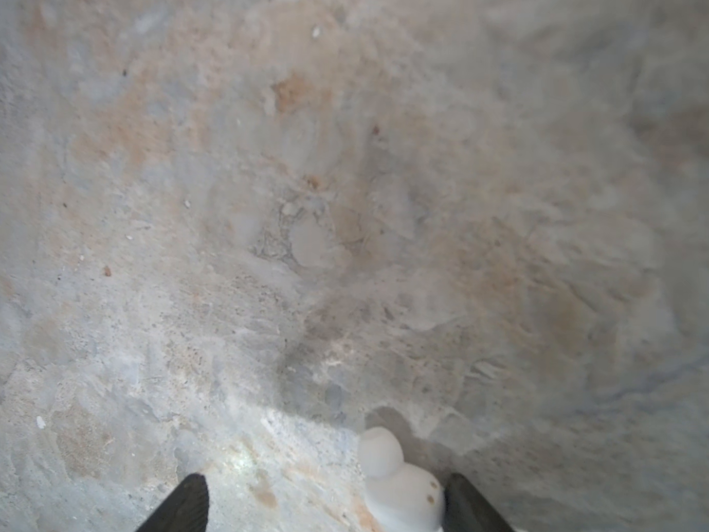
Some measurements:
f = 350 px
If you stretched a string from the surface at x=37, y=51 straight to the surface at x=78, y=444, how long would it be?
15.9 centimeters
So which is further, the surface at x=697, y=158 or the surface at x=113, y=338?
the surface at x=113, y=338
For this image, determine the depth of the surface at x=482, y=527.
7.1 centimeters
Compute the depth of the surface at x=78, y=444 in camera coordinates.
15.3 centimeters
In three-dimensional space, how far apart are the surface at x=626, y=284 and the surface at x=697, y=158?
2.1 centimeters
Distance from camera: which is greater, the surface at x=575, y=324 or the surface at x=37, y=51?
the surface at x=37, y=51
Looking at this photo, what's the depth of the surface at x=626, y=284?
7.2 centimeters
